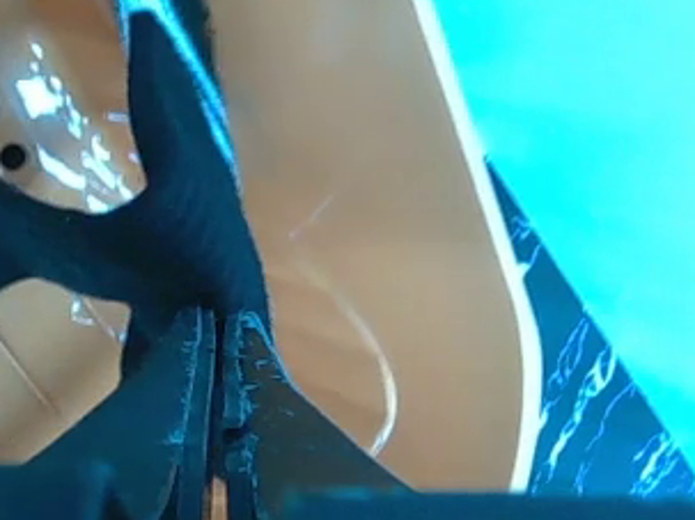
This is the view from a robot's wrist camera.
Prompt: Is it the case that the spot at pixel (620,117) is closer to the camera than the spot at pixel (475,294)? (yes/no)
Response: No

Prompt: Work out how far the spot at pixel (622,388) is from the camera's viewpoint. Measure in inches. Reply in plain English.
Response: The range from the camera to the spot at pixel (622,388) is 25.5 inches.

Prompt: Please identify which of the spot at pixel (558,301) and the spot at pixel (324,328) is nearest the camera. Reply in plain English.
Response: Weighing the spot at pixel (558,301) against the spot at pixel (324,328) for camera distance, the nearer is the spot at pixel (324,328).

Prompt: What distance is there between the spot at pixel (324,328) and the spot at pixel (475,294) in inches? Reply in plain English.
Response: The spot at pixel (475,294) lies at a distance from the spot at pixel (324,328) of about 2.4 inches.

